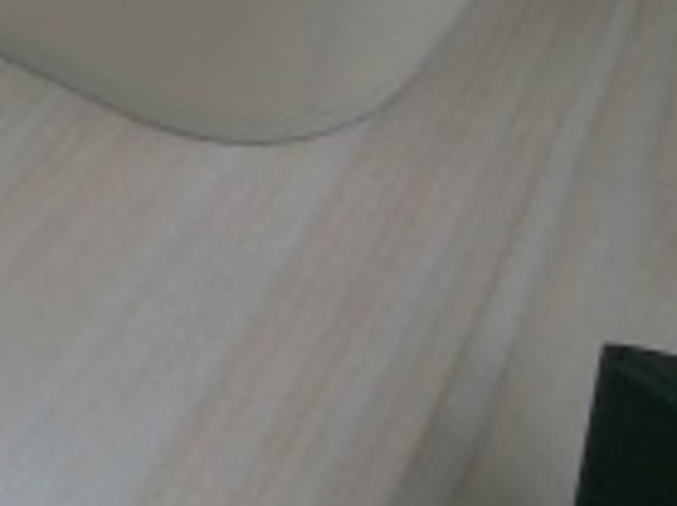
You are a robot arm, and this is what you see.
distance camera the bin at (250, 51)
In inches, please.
Looks like 5.0 in.
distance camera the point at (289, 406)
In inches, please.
Maybe 4.5 in.
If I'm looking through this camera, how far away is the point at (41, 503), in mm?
The camera is 102 mm from the point at (41, 503).
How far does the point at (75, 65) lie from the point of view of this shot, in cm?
About 13.3 cm from the camera.
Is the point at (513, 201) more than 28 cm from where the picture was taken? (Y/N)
N
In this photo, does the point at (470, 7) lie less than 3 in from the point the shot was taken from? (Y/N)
N
